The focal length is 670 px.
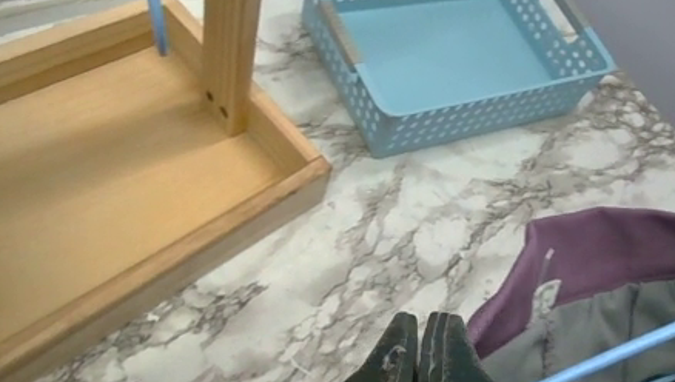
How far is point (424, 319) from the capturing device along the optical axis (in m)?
0.59

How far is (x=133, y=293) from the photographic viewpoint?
1.692 ft

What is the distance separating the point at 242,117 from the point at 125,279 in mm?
194

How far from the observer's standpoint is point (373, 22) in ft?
2.55

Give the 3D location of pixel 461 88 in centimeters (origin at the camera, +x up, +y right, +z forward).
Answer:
(11.5, 14.1, 75.1)

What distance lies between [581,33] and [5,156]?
22.82 inches

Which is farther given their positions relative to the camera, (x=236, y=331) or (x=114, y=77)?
(x=114, y=77)

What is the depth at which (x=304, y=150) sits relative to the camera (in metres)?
0.60

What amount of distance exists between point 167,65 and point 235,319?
0.26 metres

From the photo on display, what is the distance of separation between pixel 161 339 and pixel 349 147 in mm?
258

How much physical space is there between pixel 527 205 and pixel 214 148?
31.6cm

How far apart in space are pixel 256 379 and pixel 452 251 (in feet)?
0.72

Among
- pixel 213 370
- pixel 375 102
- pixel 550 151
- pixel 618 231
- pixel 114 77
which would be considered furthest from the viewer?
pixel 550 151

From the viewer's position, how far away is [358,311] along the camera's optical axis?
23.05 inches

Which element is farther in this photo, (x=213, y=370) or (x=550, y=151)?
(x=550, y=151)

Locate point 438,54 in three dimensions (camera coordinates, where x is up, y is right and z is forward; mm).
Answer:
(156, 118, 771)

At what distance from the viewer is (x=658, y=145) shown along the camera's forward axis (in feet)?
2.56

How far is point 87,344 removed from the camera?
0.52 meters

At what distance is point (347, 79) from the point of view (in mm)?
683

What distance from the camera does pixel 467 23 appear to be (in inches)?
31.93

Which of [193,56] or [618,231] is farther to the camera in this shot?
[193,56]

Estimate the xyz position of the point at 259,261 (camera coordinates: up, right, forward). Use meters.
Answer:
(-0.061, -0.064, 0.594)

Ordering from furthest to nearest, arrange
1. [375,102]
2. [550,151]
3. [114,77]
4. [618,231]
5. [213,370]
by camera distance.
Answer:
[550,151]
[114,77]
[375,102]
[213,370]
[618,231]
